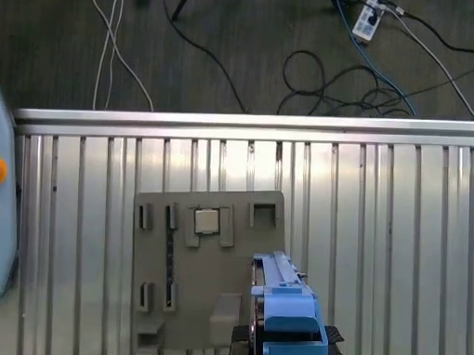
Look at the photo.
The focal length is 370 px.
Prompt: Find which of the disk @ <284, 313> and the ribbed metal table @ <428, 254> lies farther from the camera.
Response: The ribbed metal table.

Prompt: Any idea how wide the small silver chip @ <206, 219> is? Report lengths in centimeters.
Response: ~3.3 cm.

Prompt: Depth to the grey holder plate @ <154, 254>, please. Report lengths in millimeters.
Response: ~514 mm.

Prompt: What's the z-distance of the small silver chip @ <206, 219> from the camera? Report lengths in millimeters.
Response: ~507 mm.

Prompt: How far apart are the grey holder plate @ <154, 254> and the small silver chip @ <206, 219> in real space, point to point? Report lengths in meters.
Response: ~0.089 m.

